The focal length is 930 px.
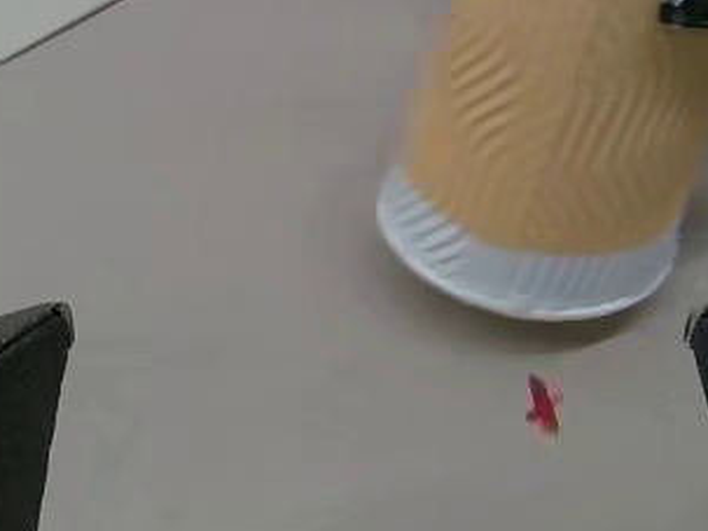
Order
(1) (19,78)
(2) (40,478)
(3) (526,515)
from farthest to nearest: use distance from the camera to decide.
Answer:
(1) (19,78) → (3) (526,515) → (2) (40,478)

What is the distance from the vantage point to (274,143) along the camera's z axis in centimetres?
28.3

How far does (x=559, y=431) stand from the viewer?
20.9 cm

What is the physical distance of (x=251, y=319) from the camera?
0.231m

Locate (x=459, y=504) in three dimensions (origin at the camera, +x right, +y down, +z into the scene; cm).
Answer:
(2.2, 5.0, 19.5)

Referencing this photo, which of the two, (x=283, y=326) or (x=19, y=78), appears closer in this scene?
(x=283, y=326)

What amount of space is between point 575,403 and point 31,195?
0.532ft

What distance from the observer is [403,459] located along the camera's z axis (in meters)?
0.203

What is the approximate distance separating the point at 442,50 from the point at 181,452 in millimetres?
108

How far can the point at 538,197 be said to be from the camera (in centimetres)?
20.6

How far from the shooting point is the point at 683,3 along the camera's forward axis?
166 mm

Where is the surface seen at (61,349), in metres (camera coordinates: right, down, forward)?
(-0.031, 0.009, 0.097)

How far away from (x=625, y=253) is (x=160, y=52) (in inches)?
7.16

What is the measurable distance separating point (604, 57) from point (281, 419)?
103mm

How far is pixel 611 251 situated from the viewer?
214 millimetres

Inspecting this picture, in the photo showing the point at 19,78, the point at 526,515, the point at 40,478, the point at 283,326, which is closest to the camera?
the point at 40,478

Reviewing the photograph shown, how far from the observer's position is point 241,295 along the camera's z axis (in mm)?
237

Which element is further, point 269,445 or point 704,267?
point 704,267

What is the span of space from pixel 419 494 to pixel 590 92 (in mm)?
90

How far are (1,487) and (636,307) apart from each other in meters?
0.189

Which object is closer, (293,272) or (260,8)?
(293,272)

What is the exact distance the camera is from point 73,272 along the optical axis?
242mm

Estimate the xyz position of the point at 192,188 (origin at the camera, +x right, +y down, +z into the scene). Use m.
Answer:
(-0.047, -0.022, 0.267)
